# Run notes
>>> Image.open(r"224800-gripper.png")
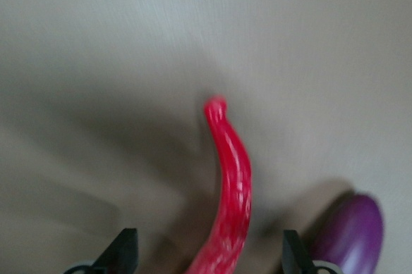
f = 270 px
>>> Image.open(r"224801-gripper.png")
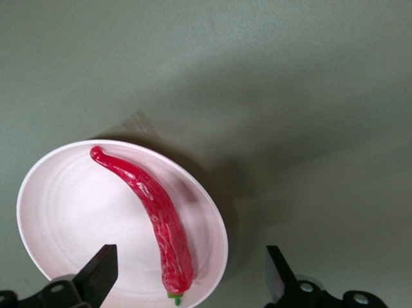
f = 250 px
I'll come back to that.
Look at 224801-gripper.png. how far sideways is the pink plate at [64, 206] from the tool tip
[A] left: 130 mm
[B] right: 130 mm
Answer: A
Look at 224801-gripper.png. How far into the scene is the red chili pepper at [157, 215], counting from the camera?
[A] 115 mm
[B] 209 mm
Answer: B
